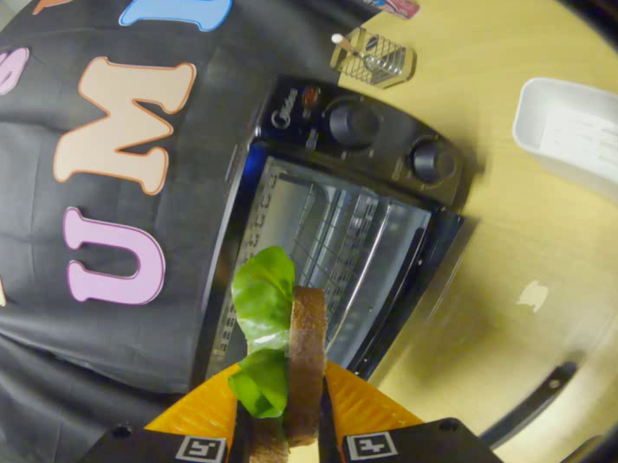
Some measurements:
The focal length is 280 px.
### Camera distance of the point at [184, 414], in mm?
I'd estimate 73mm.

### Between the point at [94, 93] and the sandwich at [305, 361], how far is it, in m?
approx 0.760m

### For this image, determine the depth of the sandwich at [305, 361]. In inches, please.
Approximately 4.1in.

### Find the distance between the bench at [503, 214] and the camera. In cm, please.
20.9cm, roughly.

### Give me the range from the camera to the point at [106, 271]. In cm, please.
Somewhere near 61.4cm.

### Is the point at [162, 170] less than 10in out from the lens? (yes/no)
No

